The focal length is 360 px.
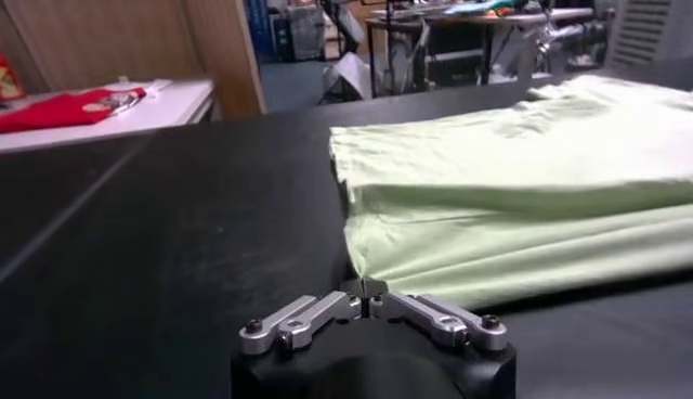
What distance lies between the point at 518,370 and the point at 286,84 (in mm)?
4876

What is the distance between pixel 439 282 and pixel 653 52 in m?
1.451

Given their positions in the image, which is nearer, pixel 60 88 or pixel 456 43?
pixel 60 88

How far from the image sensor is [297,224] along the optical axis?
312 mm

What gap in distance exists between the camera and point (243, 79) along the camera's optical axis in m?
1.034

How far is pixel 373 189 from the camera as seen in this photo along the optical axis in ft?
1.057

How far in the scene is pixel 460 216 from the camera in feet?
0.960

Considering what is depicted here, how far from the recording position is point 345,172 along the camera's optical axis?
1.170 feet

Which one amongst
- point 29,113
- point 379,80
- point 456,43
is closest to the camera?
point 29,113

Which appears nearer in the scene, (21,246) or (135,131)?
(21,246)

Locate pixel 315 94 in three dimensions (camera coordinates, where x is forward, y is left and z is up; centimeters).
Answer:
(408.8, 35.9, 121.1)

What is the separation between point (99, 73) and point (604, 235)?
4.872ft

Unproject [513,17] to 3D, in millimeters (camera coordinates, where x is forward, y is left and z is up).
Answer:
(1496, -708, 773)

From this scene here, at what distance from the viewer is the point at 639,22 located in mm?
1245

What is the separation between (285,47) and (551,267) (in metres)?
7.083

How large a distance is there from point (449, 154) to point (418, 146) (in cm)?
3.9

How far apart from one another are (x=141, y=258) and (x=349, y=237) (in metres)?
0.173

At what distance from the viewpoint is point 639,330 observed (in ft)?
0.630

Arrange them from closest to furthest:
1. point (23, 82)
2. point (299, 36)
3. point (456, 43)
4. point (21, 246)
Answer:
point (21, 246)
point (23, 82)
point (456, 43)
point (299, 36)

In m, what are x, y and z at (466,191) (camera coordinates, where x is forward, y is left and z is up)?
(0.304, -0.102, 0.008)

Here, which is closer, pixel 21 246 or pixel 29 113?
pixel 21 246

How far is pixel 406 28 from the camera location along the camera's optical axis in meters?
2.158

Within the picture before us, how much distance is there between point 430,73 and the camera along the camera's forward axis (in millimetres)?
3947
